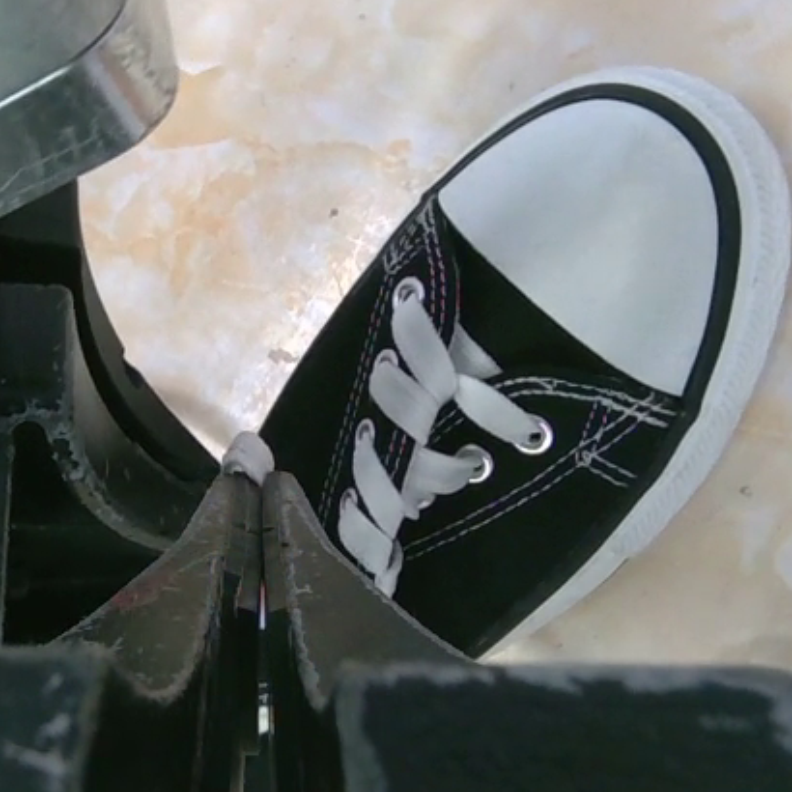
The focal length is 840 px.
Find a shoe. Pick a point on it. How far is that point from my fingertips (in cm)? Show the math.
Where the fingertips would meet: at (260, 492), depth ~ 14.9 cm
Shoe: at (501, 424), depth ~ 18.1 cm
Ahead = object depth - fingertip depth = 18.1 - 14.9 = 3.2 cm
Right of the fingertips ~ 5.1 cm
Down from the fingertips ~ -1.0 cm
Total distance = sqrt(ahead**2 + right**2 + down**2) = sqrt(3.2**2 + 5.1**2 + (-1.0)**2) = 6.1 cm
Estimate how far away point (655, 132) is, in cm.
16.5
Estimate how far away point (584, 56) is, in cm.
21.1
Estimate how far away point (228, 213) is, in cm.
26.4
